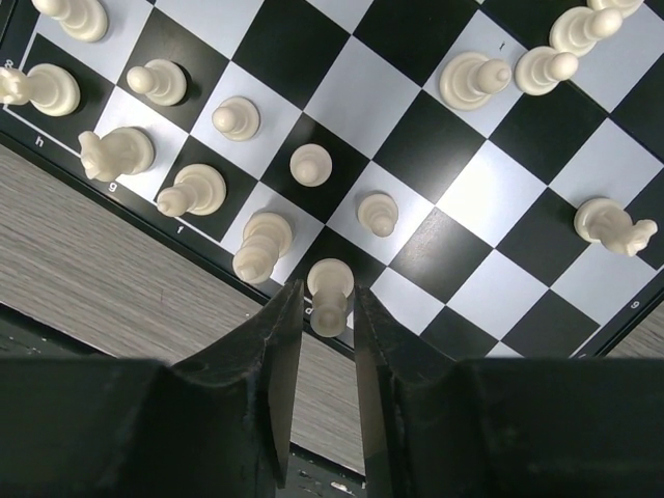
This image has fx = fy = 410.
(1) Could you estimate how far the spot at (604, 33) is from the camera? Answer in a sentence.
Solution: The spot at (604, 33) lies at roughly 12.1 centimeters from the camera.
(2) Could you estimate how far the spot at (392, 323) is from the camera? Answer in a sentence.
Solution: The spot at (392, 323) lies at roughly 10.5 centimeters from the camera.
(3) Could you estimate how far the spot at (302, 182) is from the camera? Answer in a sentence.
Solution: The spot at (302, 182) lies at roughly 13.8 centimeters from the camera.
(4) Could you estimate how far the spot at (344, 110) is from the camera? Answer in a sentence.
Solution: The spot at (344, 110) lies at roughly 15.1 centimeters from the camera.
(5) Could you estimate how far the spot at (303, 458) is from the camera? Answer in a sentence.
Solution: The spot at (303, 458) lies at roughly 22.6 centimeters from the camera.
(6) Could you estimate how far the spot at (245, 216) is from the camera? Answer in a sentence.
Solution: The spot at (245, 216) lies at roughly 16.5 centimeters from the camera.
